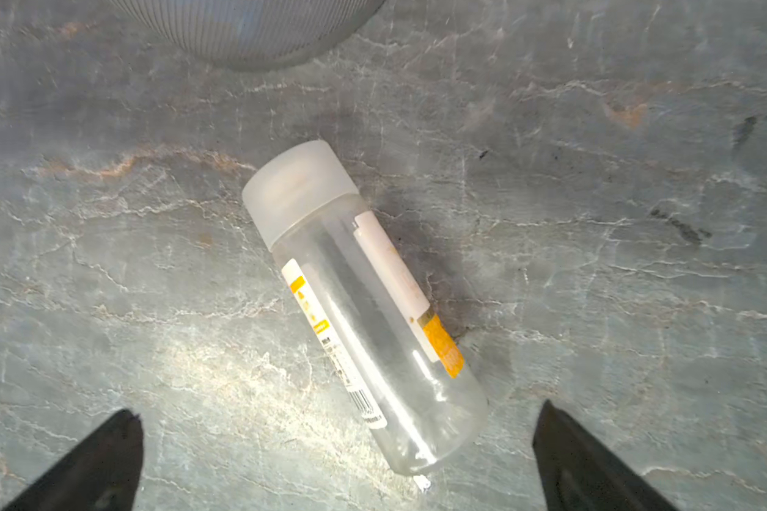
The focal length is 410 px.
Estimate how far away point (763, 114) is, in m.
0.209
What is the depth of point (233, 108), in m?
0.279
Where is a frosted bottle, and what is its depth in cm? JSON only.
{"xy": [402, 369], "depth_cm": 19.0}
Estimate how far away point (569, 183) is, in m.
0.227
